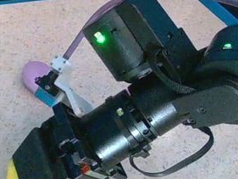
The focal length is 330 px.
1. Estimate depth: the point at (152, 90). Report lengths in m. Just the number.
0.296
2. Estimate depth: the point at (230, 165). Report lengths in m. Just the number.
0.487
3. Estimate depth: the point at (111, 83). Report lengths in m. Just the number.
0.523
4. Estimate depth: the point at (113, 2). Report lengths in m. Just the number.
0.316
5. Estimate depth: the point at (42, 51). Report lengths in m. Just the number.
0.522
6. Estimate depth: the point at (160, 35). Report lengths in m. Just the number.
0.271
